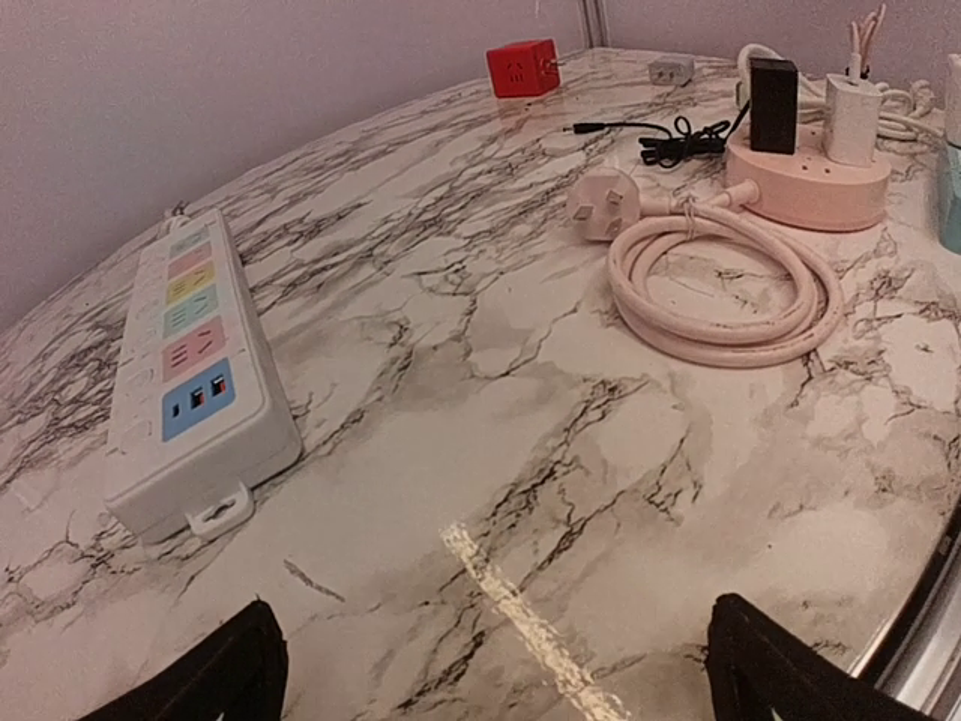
To swap the places of the black adapter and the white power strip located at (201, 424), which way in the image must the white power strip move, left or right?
right
Suppose the image is a map with north at the bottom. Is the white power strip north of the black adapter?
yes
Which side of the image centre is crowded by the black adapter, right or left?
right
If the robot collected items in top-down order as shown in the photo, which of the white power strip or the black adapter would be collected later?
the white power strip
If we cropped this photo down to only its right half, would the white power strip still be in it?
no
